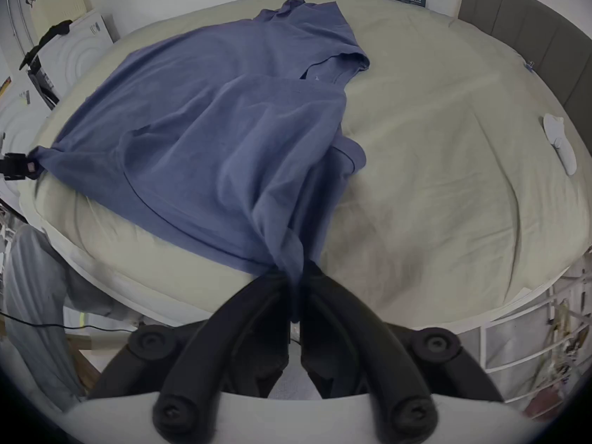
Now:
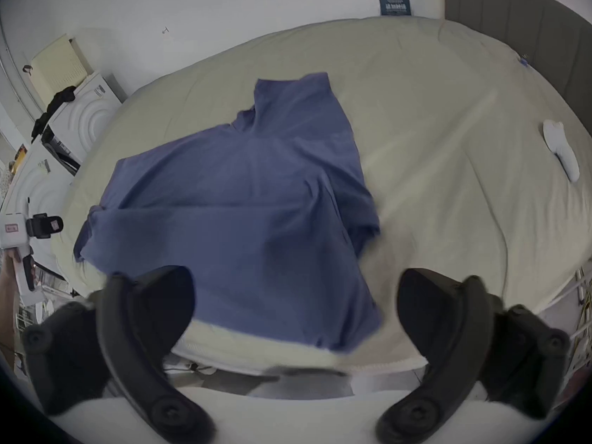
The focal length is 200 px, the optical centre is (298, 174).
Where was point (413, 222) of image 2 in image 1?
[417, 145]
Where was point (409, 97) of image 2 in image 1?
[413, 51]
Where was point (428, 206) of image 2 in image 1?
[432, 134]
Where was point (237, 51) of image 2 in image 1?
[243, 2]
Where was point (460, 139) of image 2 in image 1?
[463, 93]
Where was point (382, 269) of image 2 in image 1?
[380, 186]
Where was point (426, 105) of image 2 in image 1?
[430, 61]
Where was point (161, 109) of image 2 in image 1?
[154, 41]
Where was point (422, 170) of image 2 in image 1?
[425, 103]
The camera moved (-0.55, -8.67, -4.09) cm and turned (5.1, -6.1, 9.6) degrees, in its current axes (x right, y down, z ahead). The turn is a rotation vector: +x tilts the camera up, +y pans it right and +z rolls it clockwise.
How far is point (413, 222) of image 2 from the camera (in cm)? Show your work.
Match in image 1: (417, 145)
Lens distortion: too large to triangulate
Depth by eye ≈ 19.6 cm
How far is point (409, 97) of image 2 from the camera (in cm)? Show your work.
Match in image 1: (413, 51)
Lens distortion: too large to triangulate
Depth by eye ≈ 31.3 cm
